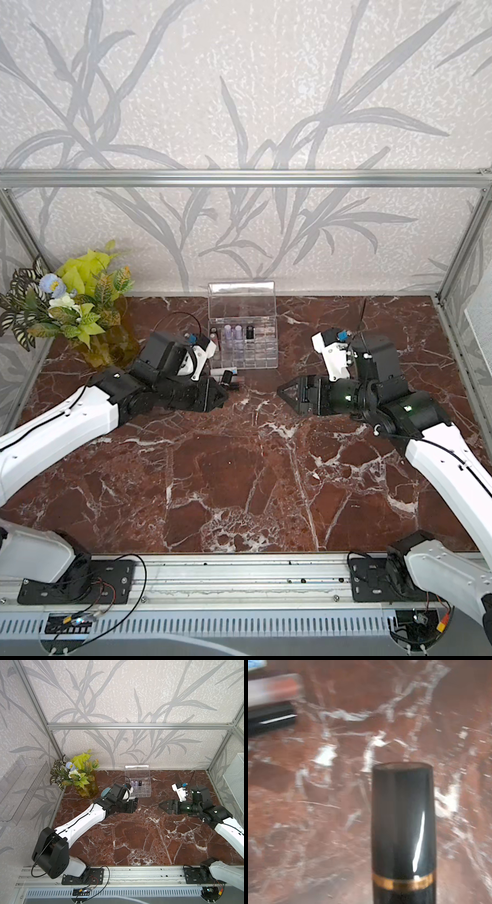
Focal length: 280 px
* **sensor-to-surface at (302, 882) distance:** 0.236 metres
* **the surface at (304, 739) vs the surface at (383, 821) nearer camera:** the surface at (383, 821)
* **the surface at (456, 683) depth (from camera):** 0.310 metres
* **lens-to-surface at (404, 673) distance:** 0.287 metres
